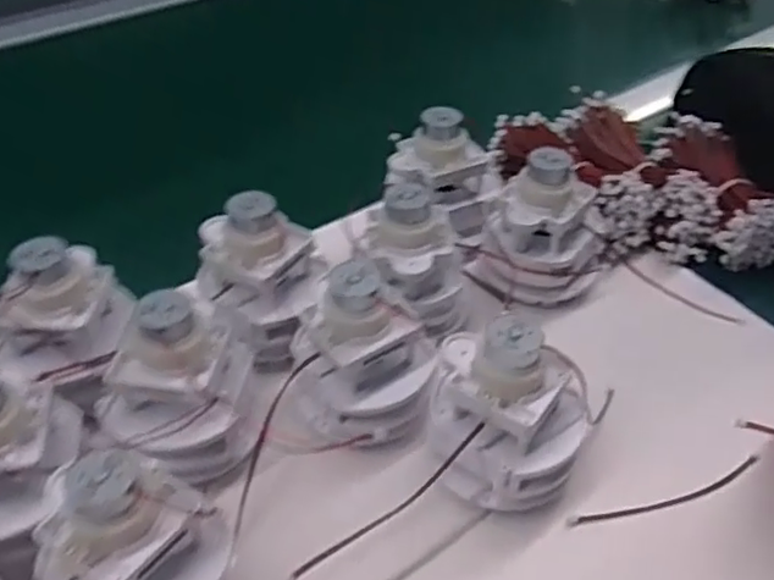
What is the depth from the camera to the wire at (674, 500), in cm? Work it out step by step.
Edge pixels: (567, 525), (758, 460)
Actual size across the line of sight ≈ 9.5 cm
Size in the image = √((758 - 567)² + (525 - 460)²) = 202 px
Focal length ≈ 760 px
Depth = focal length × actual size / size in the image = 760 × 9.5 / 202 = 35.7 cm
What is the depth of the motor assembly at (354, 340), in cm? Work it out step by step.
Edge pixels: (362, 257), (362, 446)
Actual size across the line of sight ≈ 9.0 cm
Size in the image = 446 - 257 = 189 px
Depth = focal length × actual size / size in the image = 760 × 9.0 / 189 = 36.2 cm
